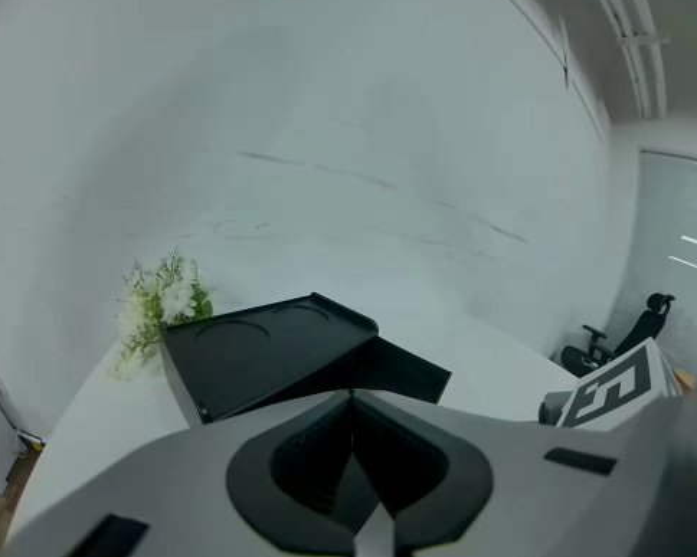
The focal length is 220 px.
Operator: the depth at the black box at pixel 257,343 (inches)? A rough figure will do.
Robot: About 9 inches
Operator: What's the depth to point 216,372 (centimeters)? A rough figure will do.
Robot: About 16 centimeters
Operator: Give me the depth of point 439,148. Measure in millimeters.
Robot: About 495 millimeters
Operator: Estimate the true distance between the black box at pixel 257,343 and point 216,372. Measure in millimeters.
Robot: About 60 millimeters
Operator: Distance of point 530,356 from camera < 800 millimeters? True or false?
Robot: True
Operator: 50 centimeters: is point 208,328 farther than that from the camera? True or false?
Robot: False
